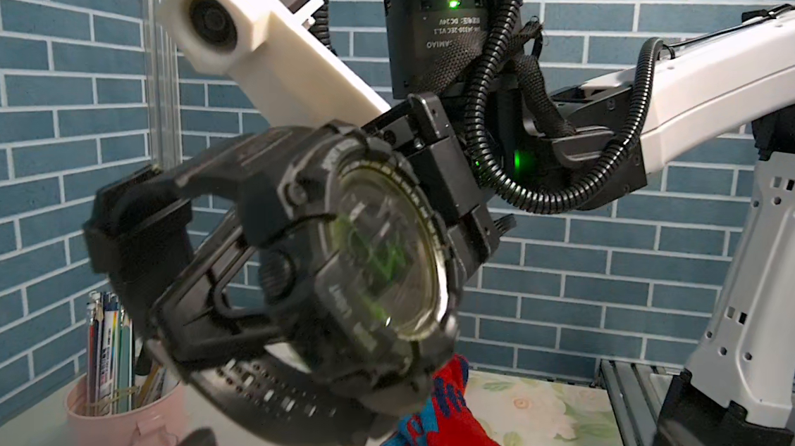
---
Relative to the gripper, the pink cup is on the left.
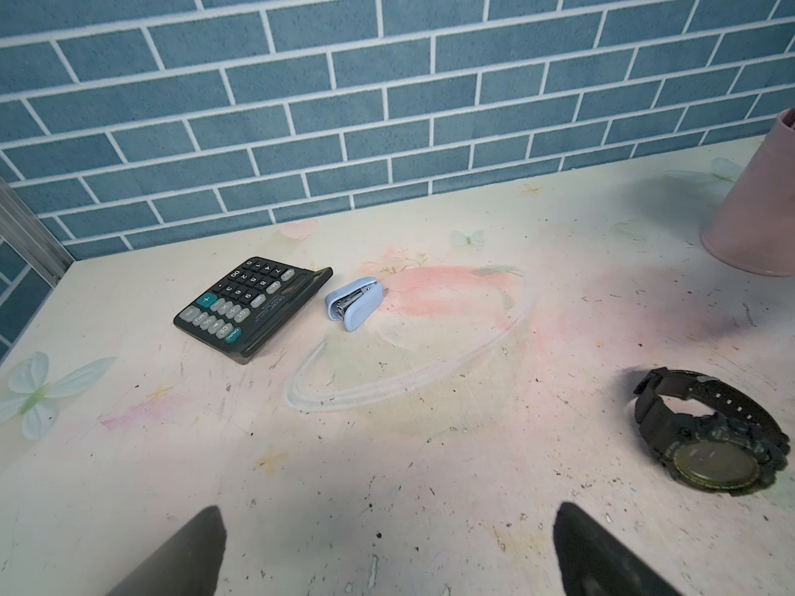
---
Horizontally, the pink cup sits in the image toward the right.
